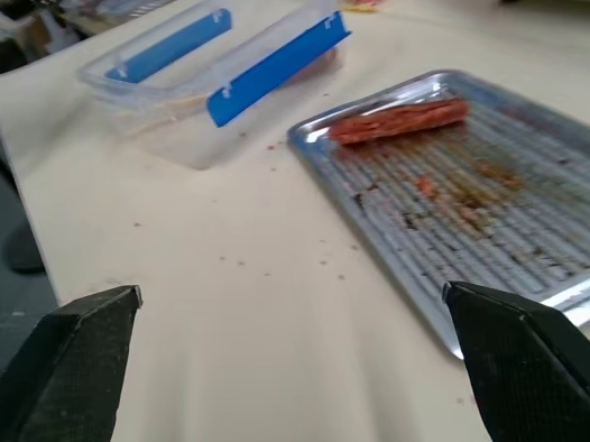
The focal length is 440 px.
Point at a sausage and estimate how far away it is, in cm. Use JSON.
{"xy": [405, 119], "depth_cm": 28.6}
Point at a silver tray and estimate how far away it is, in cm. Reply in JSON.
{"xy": [529, 211], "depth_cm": 22.2}
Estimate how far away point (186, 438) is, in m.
0.184
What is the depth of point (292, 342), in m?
0.205
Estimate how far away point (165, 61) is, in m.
0.404
